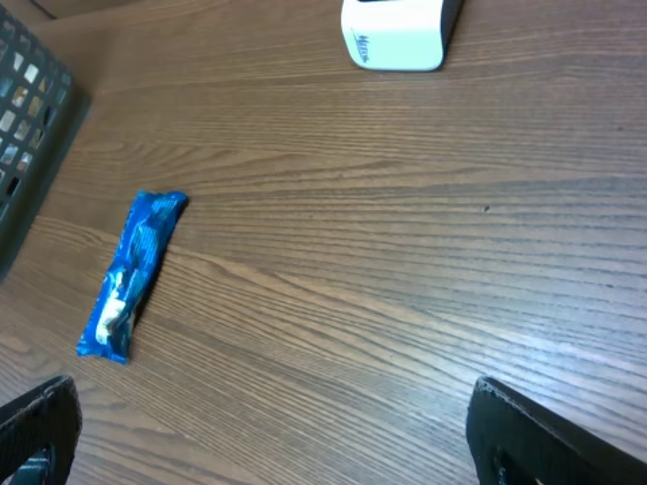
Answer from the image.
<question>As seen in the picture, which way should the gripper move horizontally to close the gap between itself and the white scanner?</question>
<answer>right</answer>
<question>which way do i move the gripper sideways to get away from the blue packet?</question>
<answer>right</answer>
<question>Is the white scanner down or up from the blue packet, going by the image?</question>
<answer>up</answer>
